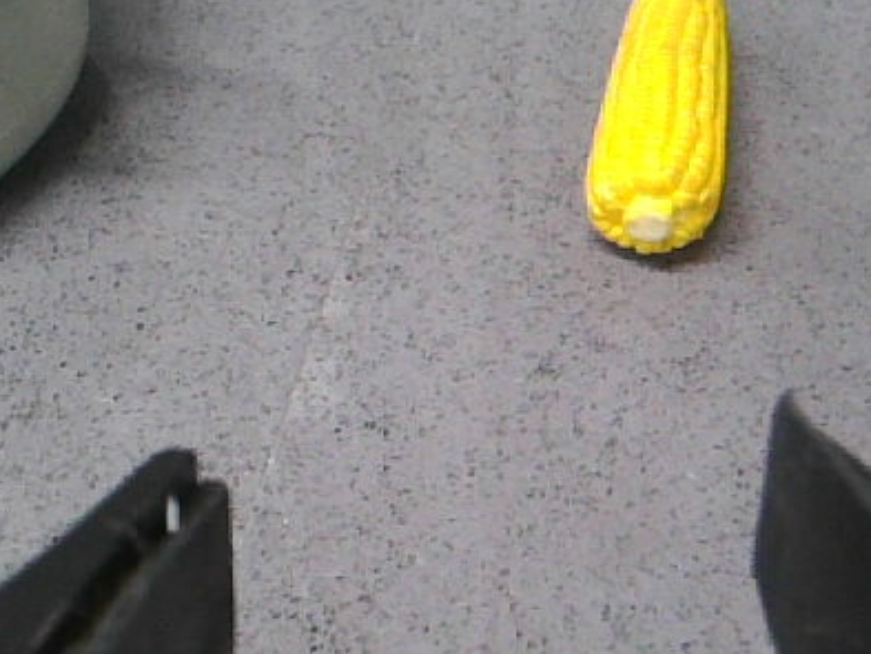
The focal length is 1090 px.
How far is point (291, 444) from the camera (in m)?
0.36
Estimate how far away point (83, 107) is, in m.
0.48
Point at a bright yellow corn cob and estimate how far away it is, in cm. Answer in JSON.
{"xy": [659, 140], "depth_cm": 39.6}
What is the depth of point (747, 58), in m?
0.51
